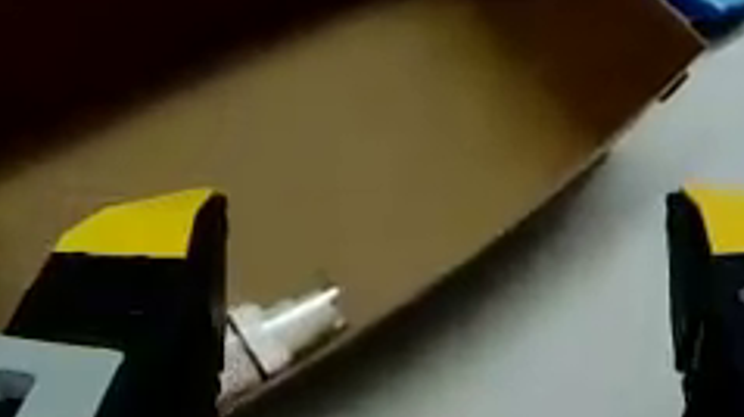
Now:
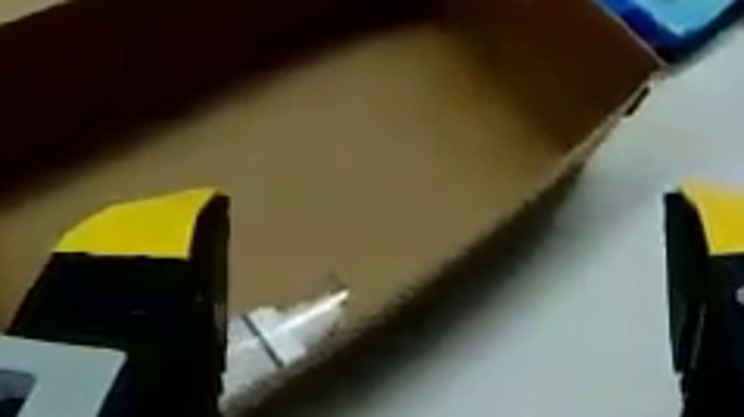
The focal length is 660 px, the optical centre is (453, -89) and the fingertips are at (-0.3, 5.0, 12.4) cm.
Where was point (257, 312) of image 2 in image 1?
[239, 310]
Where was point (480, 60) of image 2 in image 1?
[507, 32]
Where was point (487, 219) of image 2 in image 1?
[507, 208]
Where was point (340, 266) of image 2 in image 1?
[336, 260]
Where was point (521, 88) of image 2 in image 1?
[550, 65]
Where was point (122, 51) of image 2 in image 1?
[112, 12]
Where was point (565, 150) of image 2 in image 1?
[598, 137]
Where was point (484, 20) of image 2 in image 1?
out of view
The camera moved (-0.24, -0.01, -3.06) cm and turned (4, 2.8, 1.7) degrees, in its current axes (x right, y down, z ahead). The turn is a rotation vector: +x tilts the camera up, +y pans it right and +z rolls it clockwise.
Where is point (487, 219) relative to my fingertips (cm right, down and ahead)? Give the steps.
In image 1: (507, 208)
Lens distortion: too large to triangulate
Depth by eye ≈ 28.7 cm
Right of the camera ≈ 1.6 cm
Down from the camera ≈ 14.5 cm
Offset = (right, down, depth) − fingertips = (1.6, 14.5, 28.7) − (-0.3, 5.0, 12.4) = (1.9, 9.5, 16.3) cm
Between the fingers? no
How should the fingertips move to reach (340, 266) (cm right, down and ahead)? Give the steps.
In image 1: (336, 260)
Lens distortion: too large to triangulate
Depth by eye ≈ 25.2 cm
Right of the camera ≈ -4.8 cm
Down from the camera ≈ 15.3 cm
Offset = (right, down, depth) − fingertips = (-4.8, 15.3, 25.2) − (-0.3, 5.0, 12.4) = (-4.5, 10.3, 12.8) cm
Between the fingers? no
